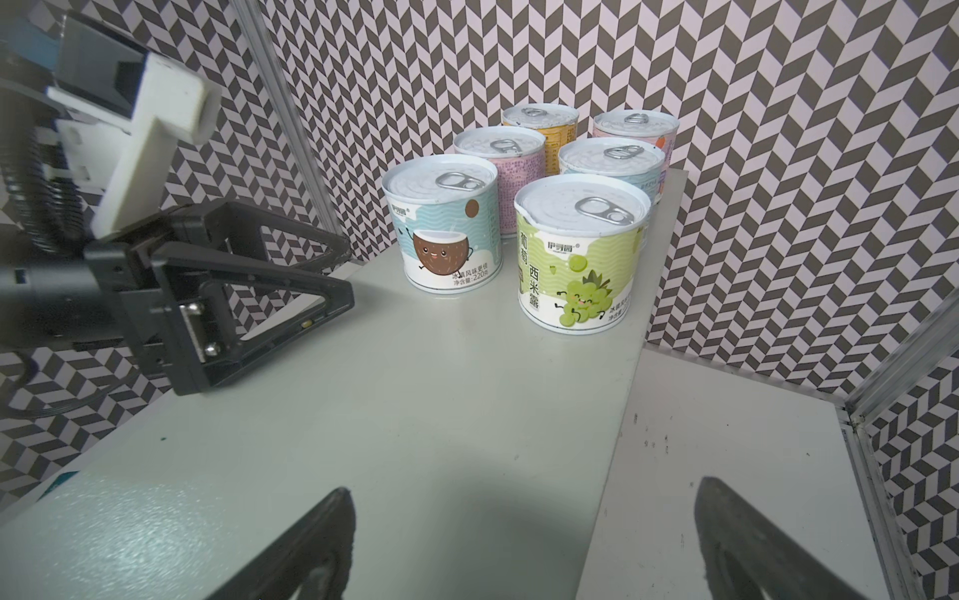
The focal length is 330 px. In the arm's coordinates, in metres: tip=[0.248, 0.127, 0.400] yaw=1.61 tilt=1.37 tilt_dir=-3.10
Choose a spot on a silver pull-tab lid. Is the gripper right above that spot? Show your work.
Silver pull-tab lid: pixel (594, 207)
Spot straight below the gripper: (502, 557)
Gap right in the image ≈ 0.053 m
Gap up in the image ≈ 0.130 m
Image right, in the arm's axes = (cos(yaw), sin(yaw)) = (cos(1.61), sin(1.61)) = (-0.039, 0.999)
Image up, in the arm's axes = (-sin(yaw), cos(yaw)) = (-0.999, -0.039)
Move = gap right × image right + gap up × image up = 0.053 × (-0.039, 0.999) + 0.130 × (-0.999, -0.039) = (-0.132, 0.048) m
Target = tip + move = (0.248, 0.127) + (-0.132, 0.048) = (0.116, 0.175) m
Distance to move = √((-0.132)² + 0.048²) = 0.140 m
Lined up (within 0.02 m)? 0.140 ≥ 0.02, so no
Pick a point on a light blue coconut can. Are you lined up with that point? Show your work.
Light blue coconut can: pixel (441, 190)
Spot straight below the gripper: (502, 557)
Gap right in the image ≈ -0.034 m
Gap up in the image ≈ 0.159 m
Image right, in the arm's axes = (cos(yaw), sin(yaw)) = (cos(1.61), sin(1.61)) = (-0.039, 0.999)
Image up, in the arm's axes = (-sin(yaw), cos(yaw)) = (-0.999, -0.039)
Move = gap right × image right + gap up × image up = -0.034 × (-0.039, 0.999) + 0.159 × (-0.999, -0.039) = (-0.158, -0.040) m
Target = tip + move = (0.248, 0.127) + (-0.158, -0.040) = (0.090, 0.087) m
Distance to move = √((-0.158)² + (-0.040)²) = 0.163 m
Lined up (within 0.02 m)? 0.163 ≥ 0.02, so no
